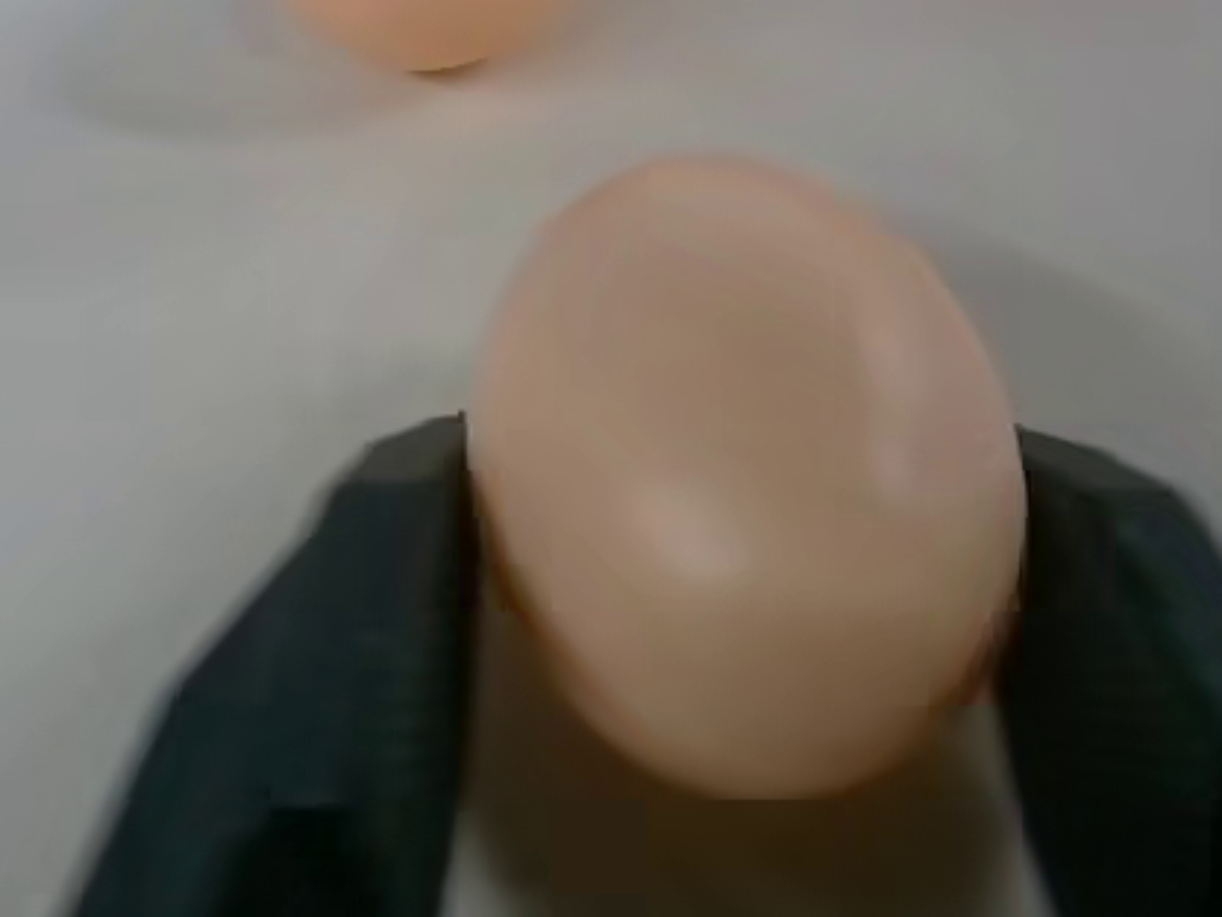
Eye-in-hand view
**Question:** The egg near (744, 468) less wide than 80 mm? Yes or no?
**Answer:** Yes.

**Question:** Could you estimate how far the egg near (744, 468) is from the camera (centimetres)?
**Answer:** 7.8 cm.

